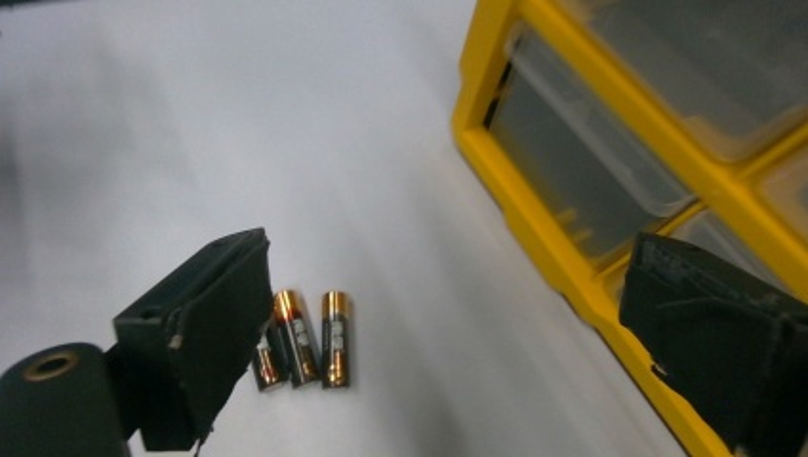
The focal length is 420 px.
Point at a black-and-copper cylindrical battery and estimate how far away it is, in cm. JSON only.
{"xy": [334, 299], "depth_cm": 22.0}
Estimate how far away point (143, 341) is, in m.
0.06
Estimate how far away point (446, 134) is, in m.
0.30
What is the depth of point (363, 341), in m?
0.22
